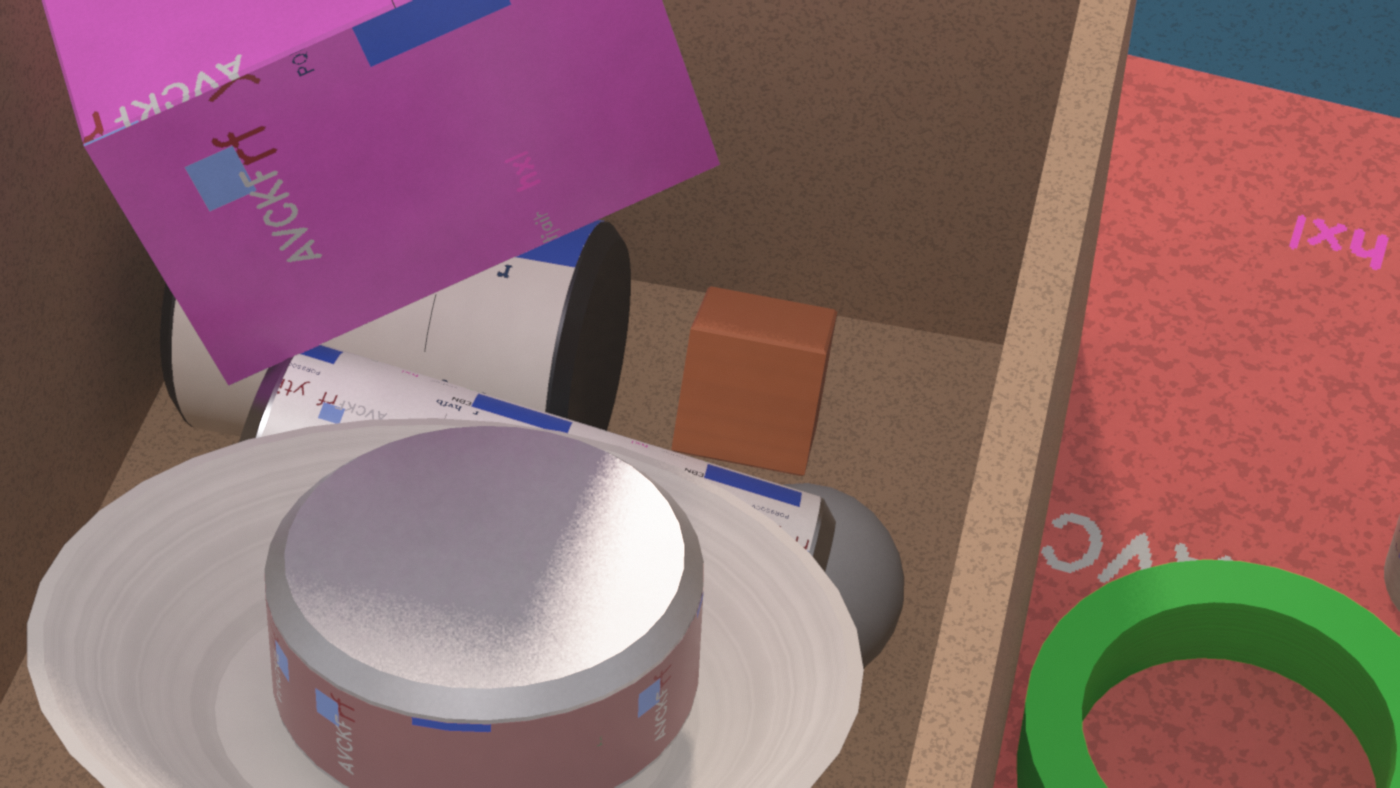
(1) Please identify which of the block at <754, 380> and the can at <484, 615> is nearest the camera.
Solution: From the camera's viewpoint, the closer of the block at <754, 380> and the can at <484, 615> is the can.
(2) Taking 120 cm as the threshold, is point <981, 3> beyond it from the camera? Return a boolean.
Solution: false
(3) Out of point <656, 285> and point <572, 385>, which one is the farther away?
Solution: For point <656, 285> versus point <572, 385>, the deeper object is point <656, 285>.
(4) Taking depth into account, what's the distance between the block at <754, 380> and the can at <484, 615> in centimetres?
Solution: The distance from the block at <754, 380> to the can at <484, 615> is 12.9 cm.
